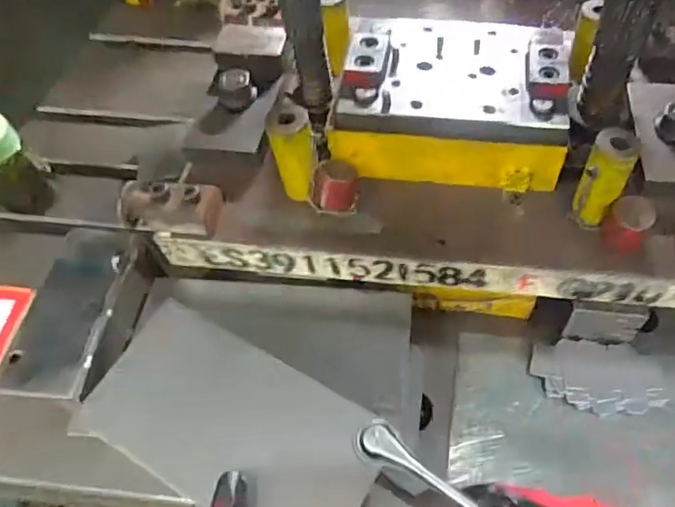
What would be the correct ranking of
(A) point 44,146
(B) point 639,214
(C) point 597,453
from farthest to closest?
1. (A) point 44,146
2. (C) point 597,453
3. (B) point 639,214

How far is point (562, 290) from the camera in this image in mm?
517

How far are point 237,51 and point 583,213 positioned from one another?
429 mm

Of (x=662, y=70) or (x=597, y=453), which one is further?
(x=662, y=70)

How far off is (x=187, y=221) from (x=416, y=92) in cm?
25.5

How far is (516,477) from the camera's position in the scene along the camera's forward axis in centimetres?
52.7

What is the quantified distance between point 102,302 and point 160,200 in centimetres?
10.7

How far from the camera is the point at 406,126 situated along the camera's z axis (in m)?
0.522

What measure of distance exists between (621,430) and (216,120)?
21.42 inches

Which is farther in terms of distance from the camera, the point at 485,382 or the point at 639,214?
the point at 485,382

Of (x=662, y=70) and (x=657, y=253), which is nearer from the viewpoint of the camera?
(x=657, y=253)

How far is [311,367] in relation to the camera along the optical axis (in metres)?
0.527

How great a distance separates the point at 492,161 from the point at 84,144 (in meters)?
0.671

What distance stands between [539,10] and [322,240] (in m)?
1.063

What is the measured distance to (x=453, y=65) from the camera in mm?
542

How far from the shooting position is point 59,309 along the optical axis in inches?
21.04

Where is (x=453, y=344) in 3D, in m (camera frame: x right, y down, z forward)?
(0.132, 0.102, 0.599)

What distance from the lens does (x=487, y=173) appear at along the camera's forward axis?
1.759 feet

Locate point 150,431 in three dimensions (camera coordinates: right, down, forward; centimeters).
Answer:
(-14.5, 14.1, 46.1)

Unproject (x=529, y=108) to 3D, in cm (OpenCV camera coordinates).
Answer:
(18.3, -13.8, 49.1)

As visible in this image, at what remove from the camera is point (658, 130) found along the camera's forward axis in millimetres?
534

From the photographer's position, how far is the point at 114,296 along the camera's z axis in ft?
1.807

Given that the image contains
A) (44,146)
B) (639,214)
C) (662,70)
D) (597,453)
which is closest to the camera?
(639,214)
